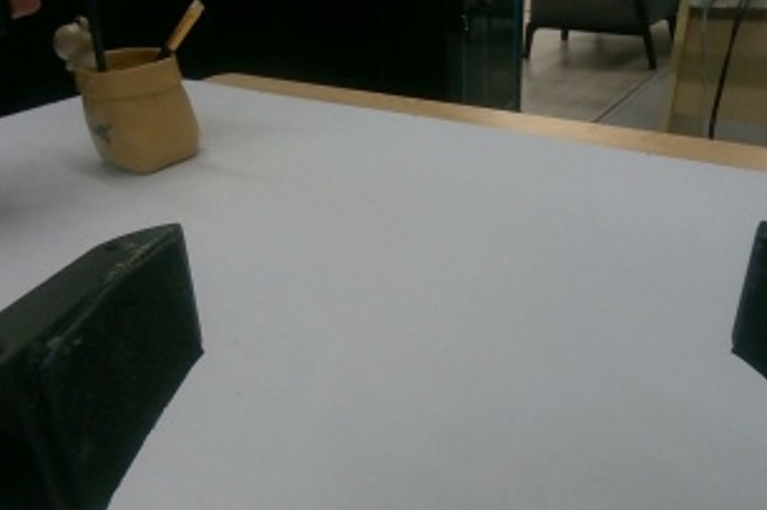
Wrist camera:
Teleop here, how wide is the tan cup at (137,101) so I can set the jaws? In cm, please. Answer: 7.4 centimetres
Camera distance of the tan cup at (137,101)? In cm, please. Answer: 38.5 centimetres
